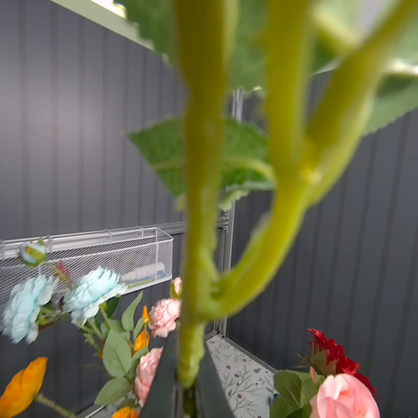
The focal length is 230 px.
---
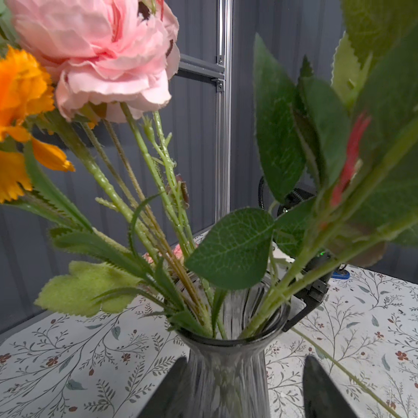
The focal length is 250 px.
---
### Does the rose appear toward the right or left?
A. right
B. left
B

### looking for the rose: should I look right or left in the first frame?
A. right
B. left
A

